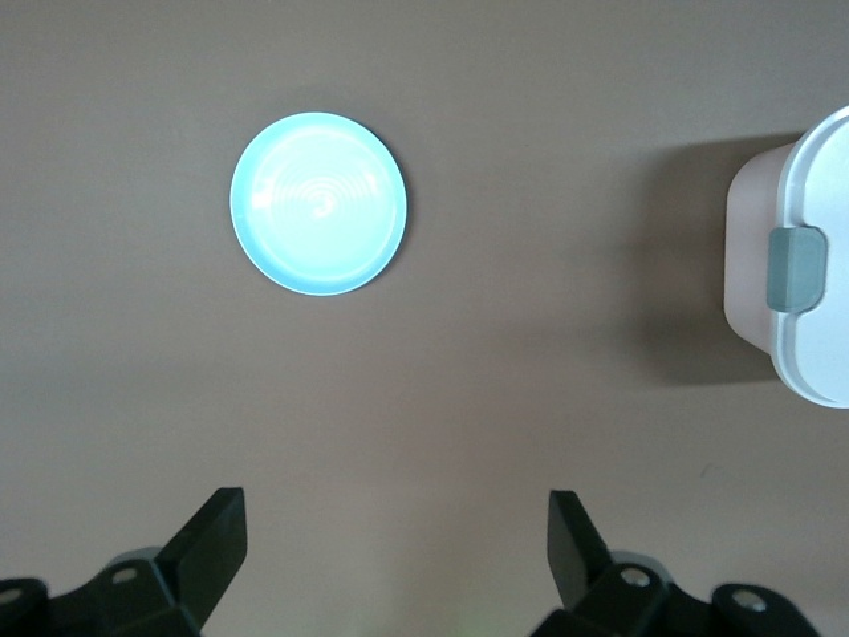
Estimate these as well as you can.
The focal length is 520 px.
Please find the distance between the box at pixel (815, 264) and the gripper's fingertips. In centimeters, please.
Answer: approximately 39.0 centimeters
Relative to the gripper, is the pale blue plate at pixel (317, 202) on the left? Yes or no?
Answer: yes
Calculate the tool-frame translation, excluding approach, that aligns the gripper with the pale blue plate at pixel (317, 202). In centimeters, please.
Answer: left 10.7 centimeters; up 15.7 centimeters
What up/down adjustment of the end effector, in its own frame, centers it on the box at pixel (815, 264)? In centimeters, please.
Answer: up 8.7 centimeters
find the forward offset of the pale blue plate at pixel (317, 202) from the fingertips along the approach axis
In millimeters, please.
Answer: approximately 391 millimeters
